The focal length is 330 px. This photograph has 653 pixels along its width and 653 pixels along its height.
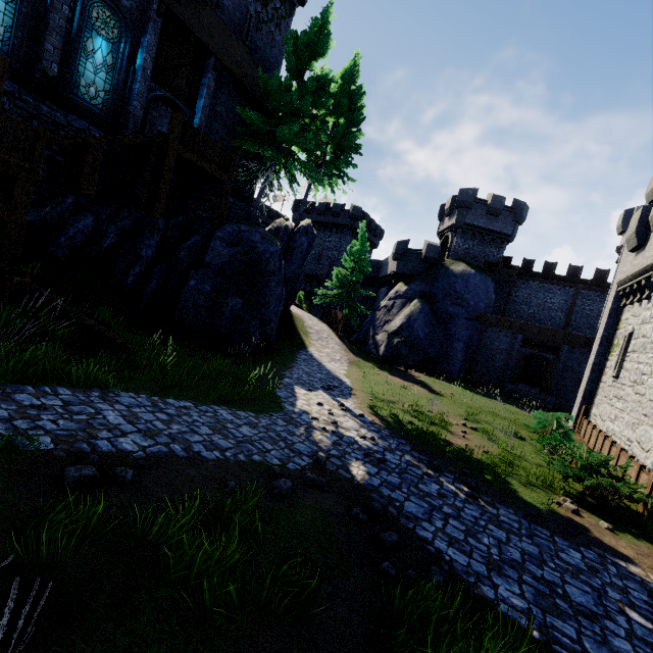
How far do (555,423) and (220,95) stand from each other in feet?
76.1

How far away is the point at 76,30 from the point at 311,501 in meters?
17.4

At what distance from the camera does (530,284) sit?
3206 cm

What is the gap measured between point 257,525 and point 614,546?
7.99 m

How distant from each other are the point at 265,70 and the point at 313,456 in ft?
86.5

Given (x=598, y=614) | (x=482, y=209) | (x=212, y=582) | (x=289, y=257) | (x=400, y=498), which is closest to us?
(x=212, y=582)

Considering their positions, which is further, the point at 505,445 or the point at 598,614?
the point at 505,445

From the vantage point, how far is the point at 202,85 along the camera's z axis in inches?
637

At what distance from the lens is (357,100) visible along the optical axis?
73.9ft

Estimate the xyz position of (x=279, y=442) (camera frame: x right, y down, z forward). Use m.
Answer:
(-1.11, 2.71, 7.64)

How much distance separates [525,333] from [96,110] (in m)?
29.6

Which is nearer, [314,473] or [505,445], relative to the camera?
[314,473]

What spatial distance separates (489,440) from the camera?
12648 mm

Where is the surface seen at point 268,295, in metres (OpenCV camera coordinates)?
(-2.98, -1.61, 16.89)

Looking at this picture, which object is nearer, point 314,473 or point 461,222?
point 314,473

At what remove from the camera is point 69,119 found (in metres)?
11.9

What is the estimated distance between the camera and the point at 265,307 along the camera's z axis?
17.1 m

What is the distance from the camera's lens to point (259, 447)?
691cm

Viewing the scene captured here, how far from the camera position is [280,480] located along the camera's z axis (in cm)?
570

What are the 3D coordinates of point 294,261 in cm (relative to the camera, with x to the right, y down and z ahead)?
(-220, -443, 2233)

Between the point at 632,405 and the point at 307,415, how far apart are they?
1270 centimetres

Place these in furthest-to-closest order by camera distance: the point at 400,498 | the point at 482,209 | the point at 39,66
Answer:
the point at 482,209, the point at 39,66, the point at 400,498

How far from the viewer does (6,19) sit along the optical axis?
1044 cm
